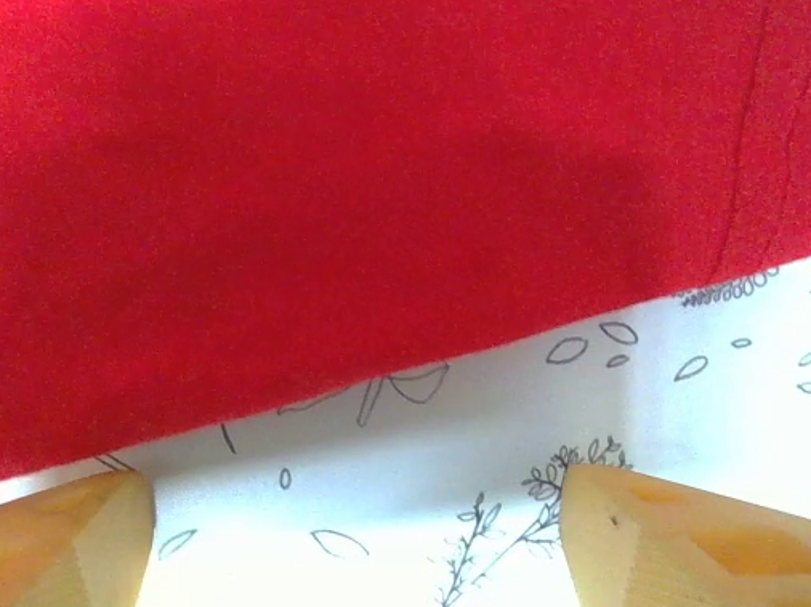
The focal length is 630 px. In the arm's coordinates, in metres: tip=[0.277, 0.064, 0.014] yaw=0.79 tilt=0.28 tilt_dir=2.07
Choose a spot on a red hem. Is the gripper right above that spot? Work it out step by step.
Red hem: at (758, 116)
Where the gripper would land: (354, 483)
Offset right in the image ≈ 0.060 m
Offset up in the image ≈ 0.055 m
Image right, in the arm's axes = (cos(yaw), sin(yaw)) = (cos(0.79), sin(0.79)) = (0.704, 0.710)
Image up, in the arm's axes = (-sin(yaw), cos(yaw)) = (-0.710, 0.704)
Move = offset right × image right + offset up × image up = 0.060 × (0.704, 0.710) + 0.055 × (-0.710, 0.704) = (0.003, 0.081) m
Goal = tip + move = (0.277, 0.064) + (0.003, 0.081) = (0.280, 0.145) m
Distance to move = √(0.003² + 0.081²) = 0.081 m
Lined up (within 0.02 m)? 0.081 ≥ 0.02, so no
